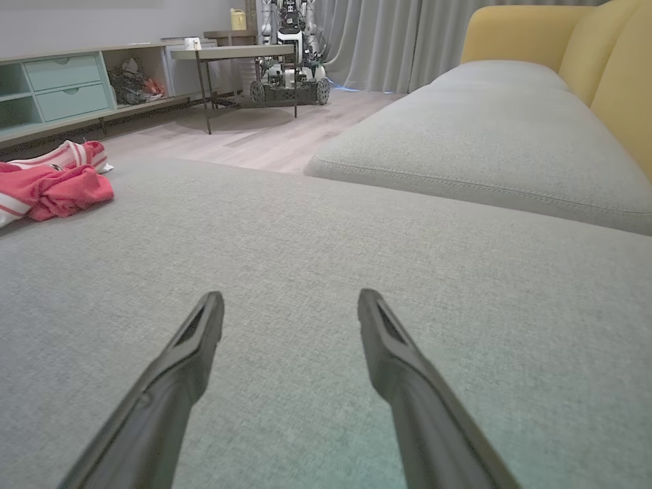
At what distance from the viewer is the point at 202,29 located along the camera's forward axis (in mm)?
2949

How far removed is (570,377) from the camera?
0.556 ft

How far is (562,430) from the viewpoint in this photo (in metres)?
0.146

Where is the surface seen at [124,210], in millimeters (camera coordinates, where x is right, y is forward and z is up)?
(-206, 325, 35)

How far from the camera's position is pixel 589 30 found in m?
1.647

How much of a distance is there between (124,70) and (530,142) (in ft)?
8.727

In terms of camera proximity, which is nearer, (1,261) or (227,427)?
(227,427)

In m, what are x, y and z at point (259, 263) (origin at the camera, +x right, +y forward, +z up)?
(-0.050, 0.245, -0.014)

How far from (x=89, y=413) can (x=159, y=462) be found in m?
0.129

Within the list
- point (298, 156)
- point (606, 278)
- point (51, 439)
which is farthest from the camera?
point (298, 156)

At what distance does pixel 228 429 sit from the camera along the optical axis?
14.1 cm

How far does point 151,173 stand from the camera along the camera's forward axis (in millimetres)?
449

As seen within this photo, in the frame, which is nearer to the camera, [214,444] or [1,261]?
[214,444]

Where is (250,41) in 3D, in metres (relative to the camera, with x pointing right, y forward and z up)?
(-0.678, 3.044, 1.810)

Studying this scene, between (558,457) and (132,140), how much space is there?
2426 mm

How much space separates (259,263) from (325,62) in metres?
4.154

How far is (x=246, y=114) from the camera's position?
2.696 m

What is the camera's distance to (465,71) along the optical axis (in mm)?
1711

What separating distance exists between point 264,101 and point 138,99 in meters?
0.987

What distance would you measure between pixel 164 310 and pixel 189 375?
146 mm

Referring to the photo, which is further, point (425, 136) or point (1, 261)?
point (425, 136)

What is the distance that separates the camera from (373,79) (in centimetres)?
373.0

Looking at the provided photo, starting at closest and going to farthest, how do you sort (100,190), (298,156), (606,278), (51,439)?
(51,439) → (606,278) → (100,190) → (298,156)
